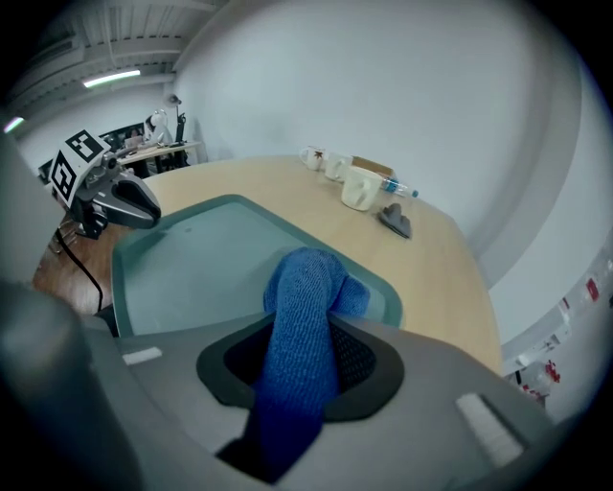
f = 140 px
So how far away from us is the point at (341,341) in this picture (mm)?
74 millimetres or so.
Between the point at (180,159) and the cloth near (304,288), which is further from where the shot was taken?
I think the point at (180,159).
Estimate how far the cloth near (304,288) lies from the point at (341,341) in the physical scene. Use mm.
Roughly 42 millimetres in a straight line.
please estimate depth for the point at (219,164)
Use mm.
The point at (219,164) sits about 475 millimetres away.
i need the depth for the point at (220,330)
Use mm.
The point at (220,330) sits about 64 millimetres away.
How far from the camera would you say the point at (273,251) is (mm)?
It's about 188 millimetres away.
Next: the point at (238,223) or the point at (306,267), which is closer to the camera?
I'd say the point at (306,267).
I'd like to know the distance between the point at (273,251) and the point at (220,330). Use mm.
Close to 129 millimetres.
